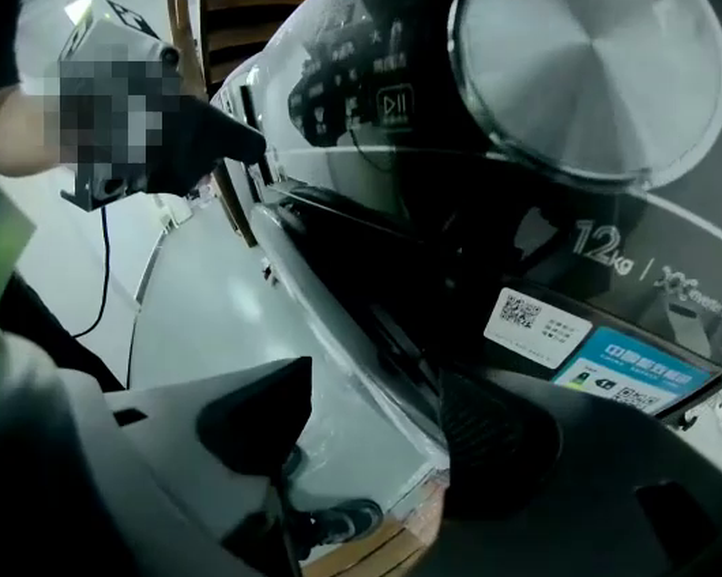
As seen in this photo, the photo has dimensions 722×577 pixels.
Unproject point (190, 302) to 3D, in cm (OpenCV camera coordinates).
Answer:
(-149.8, 15.9, 155.1)

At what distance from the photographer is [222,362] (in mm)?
1138

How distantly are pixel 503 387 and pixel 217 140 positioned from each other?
0.684ft

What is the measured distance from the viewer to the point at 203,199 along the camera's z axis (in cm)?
321.0

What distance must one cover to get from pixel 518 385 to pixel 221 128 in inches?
8.40

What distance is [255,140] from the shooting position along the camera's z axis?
120 millimetres

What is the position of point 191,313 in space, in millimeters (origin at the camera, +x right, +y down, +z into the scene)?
(-1400, 239, 1466)

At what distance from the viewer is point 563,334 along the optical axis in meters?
0.062

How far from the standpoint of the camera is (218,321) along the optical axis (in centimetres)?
134.0

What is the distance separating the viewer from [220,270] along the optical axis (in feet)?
5.572

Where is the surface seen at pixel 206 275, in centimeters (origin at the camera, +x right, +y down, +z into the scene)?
(-146.0, -9.0, 171.6)

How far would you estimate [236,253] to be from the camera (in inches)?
69.44

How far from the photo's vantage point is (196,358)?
3.934ft

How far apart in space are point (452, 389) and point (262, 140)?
0.622 feet

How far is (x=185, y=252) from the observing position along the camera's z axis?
2.166 meters
